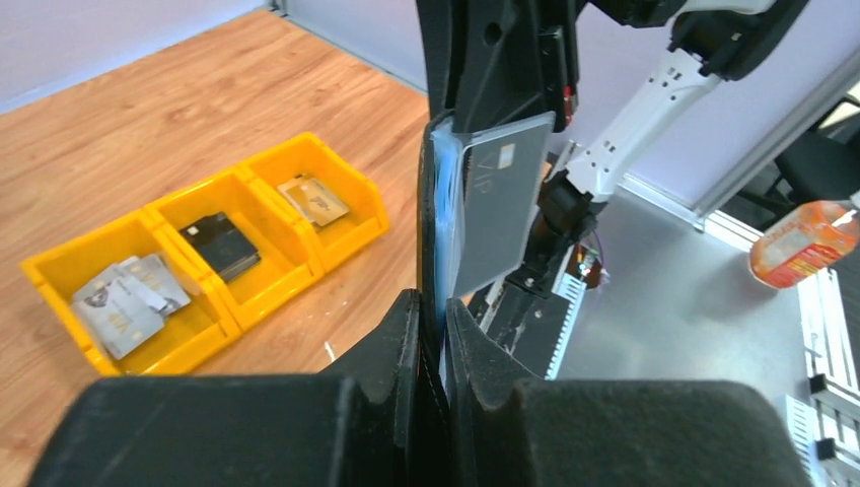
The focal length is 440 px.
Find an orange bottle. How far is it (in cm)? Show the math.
Pixel: (813, 237)
Edges: (793, 210), (825, 267)
Size in pixels = √((825 - 793)² + (267 - 210)²) = 65 px
Actual size ≈ 10.5 cm
Depth = focal length × actual size / size in pixels = 440 × 10.5 / 65 = 71.1 cm
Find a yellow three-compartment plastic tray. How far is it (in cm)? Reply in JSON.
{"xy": [302, 251], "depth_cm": 54.2}
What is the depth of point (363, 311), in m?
0.571
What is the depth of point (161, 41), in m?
0.787
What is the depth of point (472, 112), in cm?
18.9
